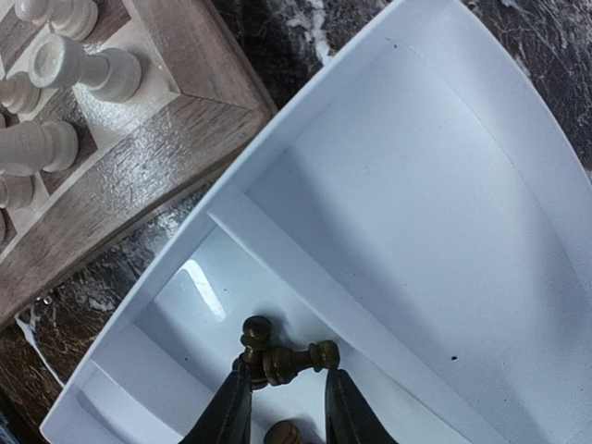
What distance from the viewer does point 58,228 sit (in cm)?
9.5

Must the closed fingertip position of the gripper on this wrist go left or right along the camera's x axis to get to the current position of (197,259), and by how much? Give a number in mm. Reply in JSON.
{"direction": "left", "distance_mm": 34}

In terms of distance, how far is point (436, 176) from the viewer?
3.86 inches

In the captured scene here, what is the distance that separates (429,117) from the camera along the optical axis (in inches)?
3.70

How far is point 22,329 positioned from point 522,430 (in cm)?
30.8

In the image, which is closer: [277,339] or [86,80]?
[86,80]

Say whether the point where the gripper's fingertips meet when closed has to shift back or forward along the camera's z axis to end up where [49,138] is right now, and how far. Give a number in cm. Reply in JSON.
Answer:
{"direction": "back", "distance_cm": 1.9}

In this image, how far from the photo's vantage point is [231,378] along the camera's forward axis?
8.4 cm

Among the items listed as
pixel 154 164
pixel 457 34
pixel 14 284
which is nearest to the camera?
pixel 457 34

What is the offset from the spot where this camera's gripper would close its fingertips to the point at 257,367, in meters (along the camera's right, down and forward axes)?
(-0.012, 0.002, 0.016)

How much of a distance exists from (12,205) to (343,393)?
130mm

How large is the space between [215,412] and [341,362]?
64mm

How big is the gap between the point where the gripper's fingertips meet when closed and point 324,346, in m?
0.024

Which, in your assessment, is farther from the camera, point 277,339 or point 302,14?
point 277,339

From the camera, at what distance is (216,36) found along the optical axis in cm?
7.5

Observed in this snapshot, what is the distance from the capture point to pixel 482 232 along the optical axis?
3.92 inches

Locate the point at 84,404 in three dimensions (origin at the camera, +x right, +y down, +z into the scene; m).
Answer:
(-0.129, 0.116, 0.150)

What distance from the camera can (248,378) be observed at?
0.299ft

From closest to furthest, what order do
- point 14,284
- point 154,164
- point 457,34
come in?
point 457,34, point 154,164, point 14,284

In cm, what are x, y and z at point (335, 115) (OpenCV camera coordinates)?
(1.5, -3.5, 9.8)

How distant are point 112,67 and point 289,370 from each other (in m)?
0.114

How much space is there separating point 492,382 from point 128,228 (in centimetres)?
16.4

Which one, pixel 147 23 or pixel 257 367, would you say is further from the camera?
pixel 257 367

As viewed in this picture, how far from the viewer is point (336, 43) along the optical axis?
0.308ft

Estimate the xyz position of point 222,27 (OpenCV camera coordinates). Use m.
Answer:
(-0.019, -0.056, 0.078)

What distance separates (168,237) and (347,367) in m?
0.088

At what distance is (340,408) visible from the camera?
7.2 cm
